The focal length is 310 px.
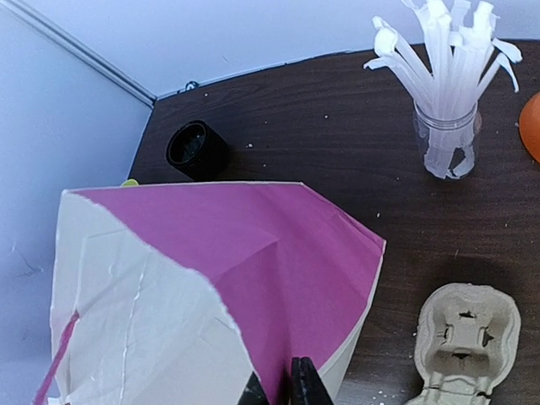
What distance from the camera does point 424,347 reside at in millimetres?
257

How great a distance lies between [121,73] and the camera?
27.73 inches

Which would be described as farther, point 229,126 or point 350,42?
point 229,126

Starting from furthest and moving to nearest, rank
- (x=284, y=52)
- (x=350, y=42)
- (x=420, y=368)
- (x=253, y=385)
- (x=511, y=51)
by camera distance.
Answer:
(x=284, y=52) → (x=350, y=42) → (x=420, y=368) → (x=511, y=51) → (x=253, y=385)

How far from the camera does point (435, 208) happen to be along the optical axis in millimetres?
336

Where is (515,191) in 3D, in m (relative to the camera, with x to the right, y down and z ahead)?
(0.288, -0.013, 0.287)

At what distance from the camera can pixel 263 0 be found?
431mm

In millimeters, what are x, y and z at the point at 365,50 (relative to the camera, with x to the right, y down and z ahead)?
(159, -257, 469)

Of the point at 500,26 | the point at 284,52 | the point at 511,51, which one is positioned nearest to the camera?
the point at 511,51

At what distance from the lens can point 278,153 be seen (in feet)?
1.59

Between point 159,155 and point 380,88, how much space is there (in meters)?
0.48

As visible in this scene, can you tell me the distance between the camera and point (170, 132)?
0.67 metres

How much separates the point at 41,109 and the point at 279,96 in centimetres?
53.8

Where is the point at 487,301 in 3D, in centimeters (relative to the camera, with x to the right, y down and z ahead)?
(21.2, 9.7, 24.3)

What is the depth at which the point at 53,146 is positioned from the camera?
0.59 meters

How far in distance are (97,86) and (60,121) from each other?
139 mm

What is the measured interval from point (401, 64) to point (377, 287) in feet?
0.82

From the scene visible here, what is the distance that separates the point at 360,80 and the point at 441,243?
280mm

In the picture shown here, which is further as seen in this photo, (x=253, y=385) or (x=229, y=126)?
(x=229, y=126)

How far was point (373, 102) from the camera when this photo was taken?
428 mm

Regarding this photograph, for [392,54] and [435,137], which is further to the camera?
[435,137]

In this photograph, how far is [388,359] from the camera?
12.06 inches

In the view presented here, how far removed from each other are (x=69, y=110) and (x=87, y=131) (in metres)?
0.07
